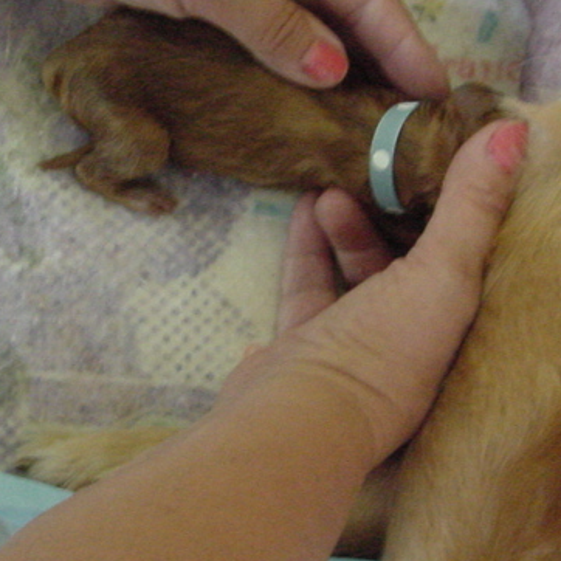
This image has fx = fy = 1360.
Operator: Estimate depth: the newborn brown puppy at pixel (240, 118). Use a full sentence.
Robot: The camera is separated from the newborn brown puppy at pixel (240, 118) by 52.4 centimetres.
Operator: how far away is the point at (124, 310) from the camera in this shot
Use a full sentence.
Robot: From the viewpoint of this photo, the point at (124, 310) is 51.2 centimetres away.
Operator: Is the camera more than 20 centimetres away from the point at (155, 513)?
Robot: yes
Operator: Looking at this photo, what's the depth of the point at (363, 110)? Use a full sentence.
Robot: From the lens, the point at (363, 110) is about 53.0 centimetres away.
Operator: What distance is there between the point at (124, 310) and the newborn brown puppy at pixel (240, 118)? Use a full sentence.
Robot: The distance separating the point at (124, 310) and the newborn brown puppy at pixel (240, 118) is roughly 8.7 centimetres.
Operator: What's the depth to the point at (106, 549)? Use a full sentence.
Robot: The distance from the camera to the point at (106, 549) is 34.0 centimetres.
